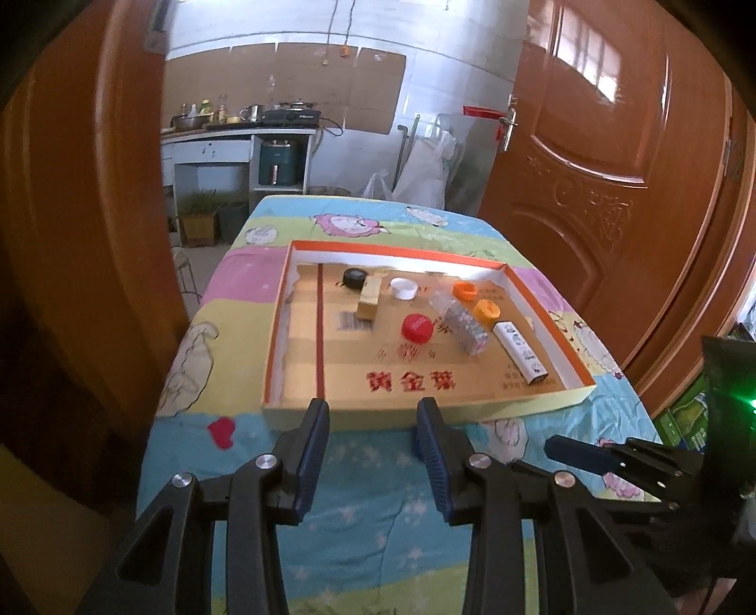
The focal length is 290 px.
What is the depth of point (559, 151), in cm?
61.7
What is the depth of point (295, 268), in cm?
33.2
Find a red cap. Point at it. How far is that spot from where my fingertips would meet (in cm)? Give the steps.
Where the fingertips would meet: pixel (374, 406), depth ≈ 13.1 cm
Red cap: pixel (416, 327), depth ≈ 26.6 cm
Ahead = object depth - fingertip depth = 26.6 - 13.1 = 13.5 cm
Right of the fingertips ≈ 3.8 cm
Down from the fingertips ≈ -3.8 cm
Straight-line distance = sqrt(ahead^2 + right^2 + down^2) = sqrt(13.5^2 + 3.8^2 + (-3.8)^2) = 14.5 cm
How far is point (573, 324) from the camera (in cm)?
37.2
